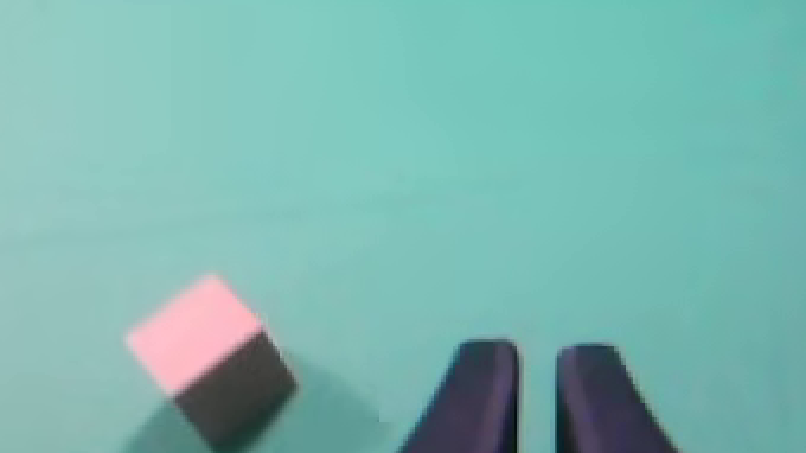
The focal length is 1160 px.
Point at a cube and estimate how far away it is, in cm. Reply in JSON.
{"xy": [207, 349], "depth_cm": 31.8}
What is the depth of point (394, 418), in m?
0.328
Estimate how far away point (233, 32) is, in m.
0.485
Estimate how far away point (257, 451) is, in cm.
33.0
